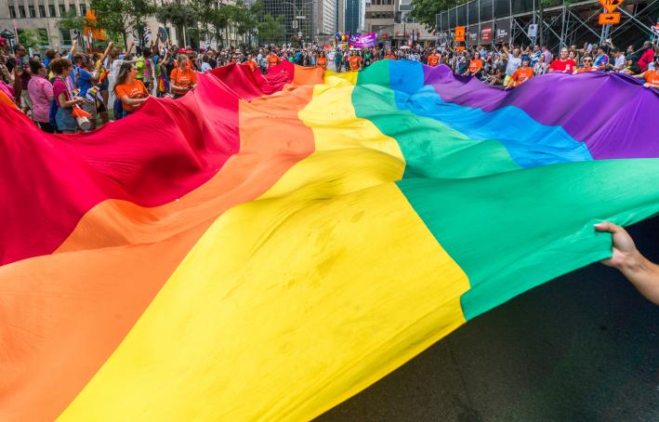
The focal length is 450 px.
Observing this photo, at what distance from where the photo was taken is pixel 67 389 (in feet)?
6.20

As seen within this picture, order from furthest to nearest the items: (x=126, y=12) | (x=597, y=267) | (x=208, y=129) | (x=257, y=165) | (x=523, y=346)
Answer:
(x=126, y=12), (x=208, y=129), (x=257, y=165), (x=597, y=267), (x=523, y=346)

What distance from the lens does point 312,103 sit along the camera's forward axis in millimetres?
8086

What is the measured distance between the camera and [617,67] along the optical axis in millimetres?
12312

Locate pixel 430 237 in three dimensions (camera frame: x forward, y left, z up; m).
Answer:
(2.24, -0.50, -0.13)

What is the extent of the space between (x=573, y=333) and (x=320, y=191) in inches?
77.7

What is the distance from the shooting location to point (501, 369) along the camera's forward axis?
2715mm

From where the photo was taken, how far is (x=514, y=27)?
23.1 metres

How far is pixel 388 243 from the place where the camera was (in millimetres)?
2236

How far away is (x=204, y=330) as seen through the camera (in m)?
1.99

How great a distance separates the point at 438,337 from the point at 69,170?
284 centimetres

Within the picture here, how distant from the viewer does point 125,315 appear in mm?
2246

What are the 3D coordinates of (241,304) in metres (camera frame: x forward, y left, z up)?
(2.06, 0.41, -0.43)

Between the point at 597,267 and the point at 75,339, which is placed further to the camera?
the point at 597,267

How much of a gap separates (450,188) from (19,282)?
2.41 meters

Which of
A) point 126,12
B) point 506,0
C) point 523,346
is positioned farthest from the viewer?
point 126,12

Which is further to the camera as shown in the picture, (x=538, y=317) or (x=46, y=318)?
(x=538, y=317)

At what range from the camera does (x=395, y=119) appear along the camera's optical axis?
6.18 m

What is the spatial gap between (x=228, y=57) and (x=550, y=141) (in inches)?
720

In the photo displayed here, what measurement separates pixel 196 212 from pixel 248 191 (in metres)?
0.51

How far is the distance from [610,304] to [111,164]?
13.7 feet

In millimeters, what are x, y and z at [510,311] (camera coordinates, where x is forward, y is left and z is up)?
(3295, -1328, -739)

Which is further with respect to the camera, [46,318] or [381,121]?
[381,121]
